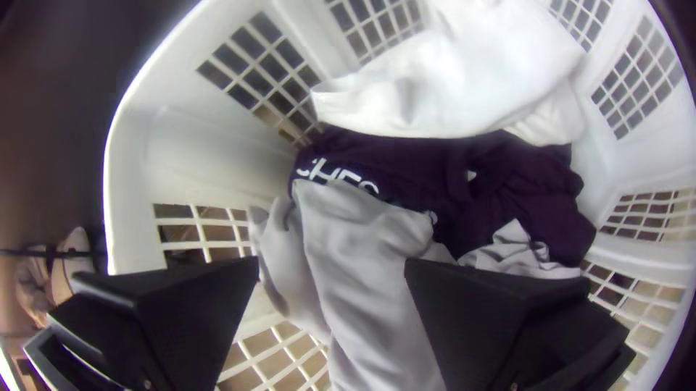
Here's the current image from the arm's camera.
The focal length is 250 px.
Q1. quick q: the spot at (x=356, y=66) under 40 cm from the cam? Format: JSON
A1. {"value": true}

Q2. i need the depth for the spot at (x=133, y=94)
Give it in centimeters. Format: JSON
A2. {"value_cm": 14.6}

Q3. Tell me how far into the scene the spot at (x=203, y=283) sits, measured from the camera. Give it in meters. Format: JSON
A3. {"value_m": 0.064}

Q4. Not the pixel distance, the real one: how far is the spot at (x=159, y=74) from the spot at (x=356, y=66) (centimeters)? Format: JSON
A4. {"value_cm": 19.9}

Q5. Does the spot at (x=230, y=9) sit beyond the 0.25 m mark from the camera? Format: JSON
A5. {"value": false}

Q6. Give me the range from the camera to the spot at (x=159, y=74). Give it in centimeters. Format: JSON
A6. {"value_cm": 14.8}

